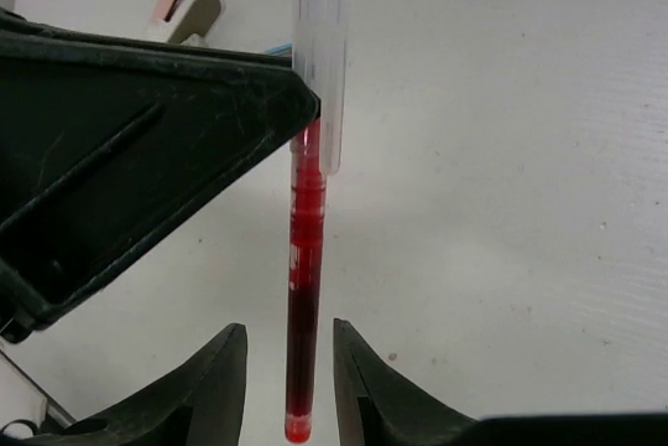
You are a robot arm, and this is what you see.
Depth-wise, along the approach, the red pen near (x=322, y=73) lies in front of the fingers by 3.2 cm.
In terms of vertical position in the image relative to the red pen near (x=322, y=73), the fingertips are further down.
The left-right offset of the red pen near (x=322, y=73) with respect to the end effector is 0.9 cm to the right.
